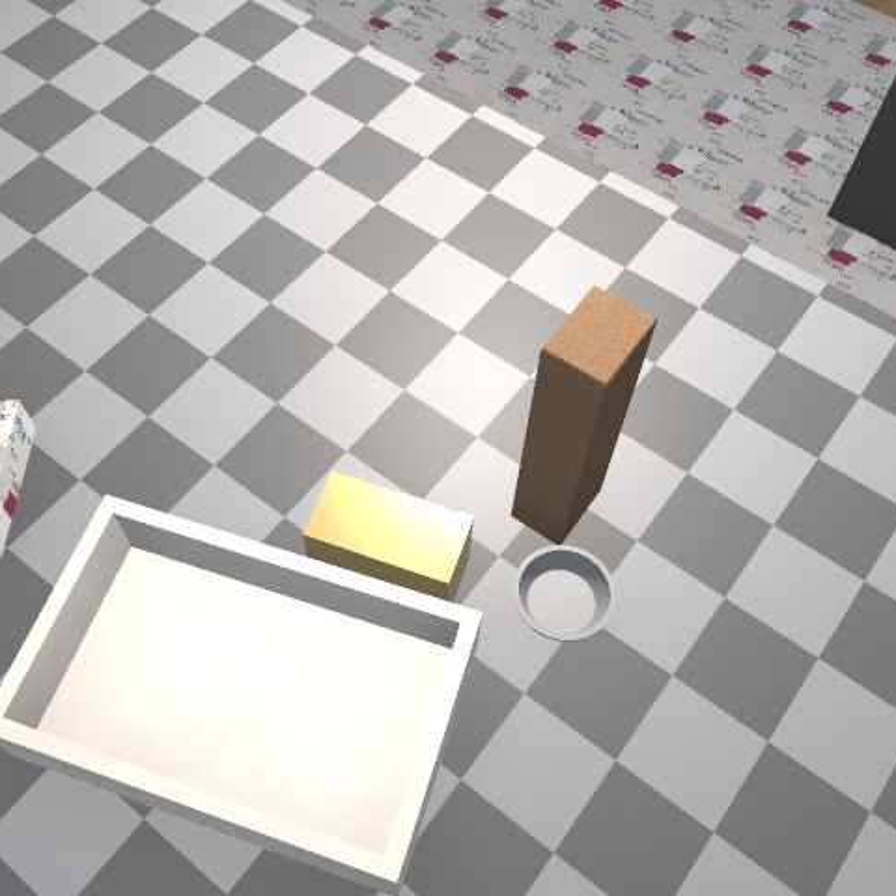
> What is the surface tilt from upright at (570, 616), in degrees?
90
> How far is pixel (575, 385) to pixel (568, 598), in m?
0.155
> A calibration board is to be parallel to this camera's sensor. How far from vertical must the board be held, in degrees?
59
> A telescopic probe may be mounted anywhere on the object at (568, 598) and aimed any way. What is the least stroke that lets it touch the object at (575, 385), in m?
0.007
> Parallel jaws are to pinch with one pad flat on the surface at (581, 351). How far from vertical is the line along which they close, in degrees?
0
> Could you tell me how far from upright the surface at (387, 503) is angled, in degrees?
90
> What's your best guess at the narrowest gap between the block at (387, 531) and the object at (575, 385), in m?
0.037
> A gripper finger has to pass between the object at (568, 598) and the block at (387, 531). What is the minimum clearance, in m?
0.028
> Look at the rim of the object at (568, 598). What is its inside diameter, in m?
0.049
